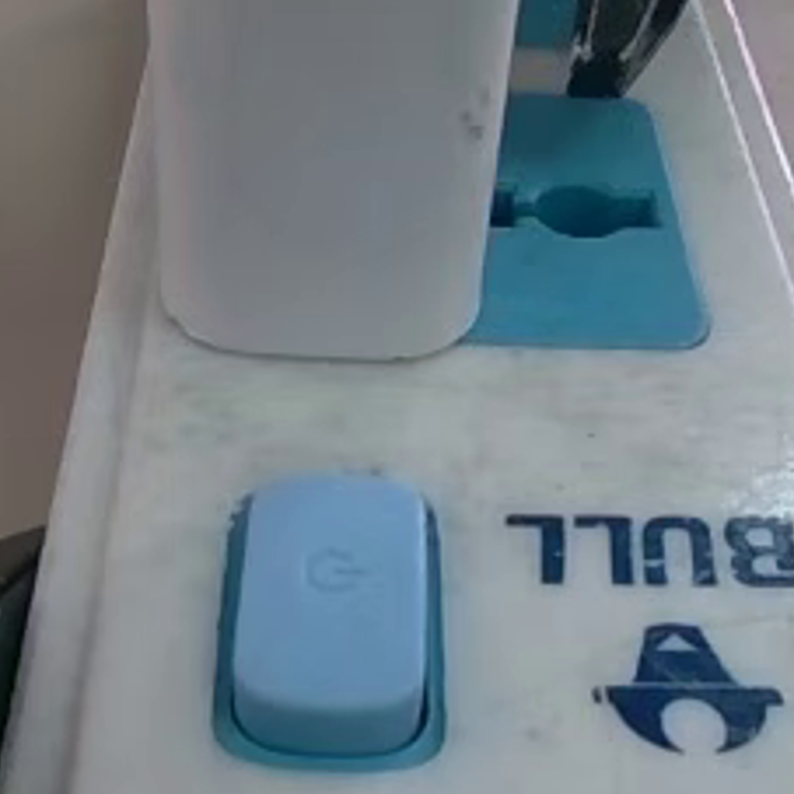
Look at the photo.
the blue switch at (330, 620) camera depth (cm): 7.8
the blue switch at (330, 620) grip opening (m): 0.013
